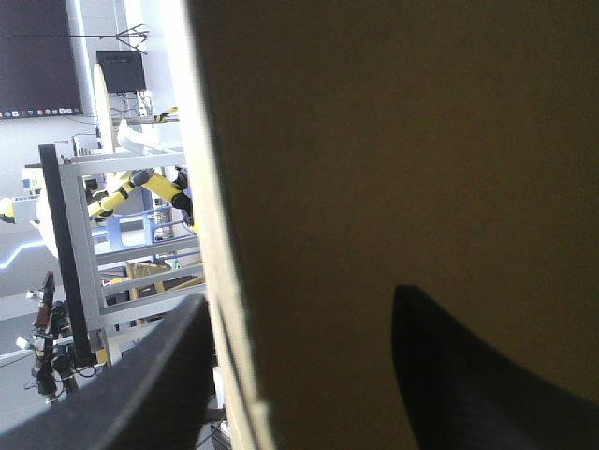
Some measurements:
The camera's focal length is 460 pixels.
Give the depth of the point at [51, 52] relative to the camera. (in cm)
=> 496 cm
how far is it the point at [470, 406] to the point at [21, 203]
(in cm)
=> 321 cm
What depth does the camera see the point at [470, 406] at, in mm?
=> 71 mm
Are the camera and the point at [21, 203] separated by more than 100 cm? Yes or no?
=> Yes
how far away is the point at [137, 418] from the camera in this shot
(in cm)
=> 7 cm
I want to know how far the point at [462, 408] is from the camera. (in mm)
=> 74 mm
